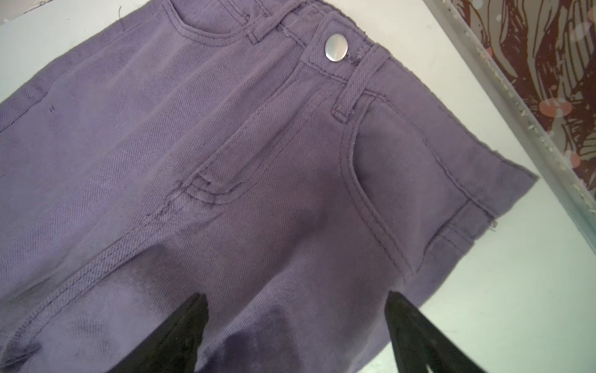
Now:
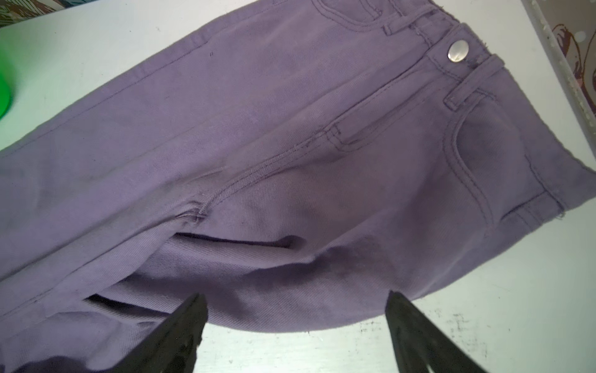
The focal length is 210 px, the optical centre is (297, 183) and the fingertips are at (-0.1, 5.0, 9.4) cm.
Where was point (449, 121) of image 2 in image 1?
[342, 136]
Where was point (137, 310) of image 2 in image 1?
out of view
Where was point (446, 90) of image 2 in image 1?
[333, 98]
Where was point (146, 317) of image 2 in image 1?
out of view
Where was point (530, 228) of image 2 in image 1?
[461, 251]
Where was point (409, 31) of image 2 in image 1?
[277, 34]
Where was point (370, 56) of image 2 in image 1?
[235, 74]
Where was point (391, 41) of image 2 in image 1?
[258, 51]
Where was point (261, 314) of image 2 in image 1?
out of view
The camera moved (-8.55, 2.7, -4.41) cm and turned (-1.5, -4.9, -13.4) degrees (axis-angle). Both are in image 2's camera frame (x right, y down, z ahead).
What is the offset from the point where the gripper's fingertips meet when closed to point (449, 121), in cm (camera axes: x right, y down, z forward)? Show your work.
In image 1: (342, 136)
Lens distortion: small
Without the rotation = (342, 136) rotated by (1.5, 4.9, 13.4) degrees = (372, 143)
Disparity in x = 372 - 449 = -77 px
Pixels from centre = 372 - 297 = 75 px
Depth = (focal length × move right - pixels from centre × move ahead) / disparity = (210 × (-8.55) - 75 × (-4.41)) / (-77) = (-1795.5 - (-330.75)) / (-77) = -1464.75 / (-77) = 19.0 cm
Right of the camera ≈ 13.8 cm
Down from the camera ≈ -5.3 cm
From the fingertips = (right, down, depth) - fingertips = (13.8, -5.3, 19.0) - (-0.1, 5.0, 9.4) = (13.9, -10.3, 9.6) cm
Is that point where the fingertips would close? no
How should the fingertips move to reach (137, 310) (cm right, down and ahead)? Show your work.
In image 1: out of view, so can't triangulate
Estimated depth ≈ 18.9 cm
Right of the camera ≈ -14.4 cm
Down from the camera ≈ 10.7 cm
From the fingertips = (right, down, depth) - fingertips = (-14.4, 10.7, 18.9) - (-0.1, 5.0, 9.4) = (-14.3, 5.7, 9.5) cm
Is that point where the fingertips would close? no
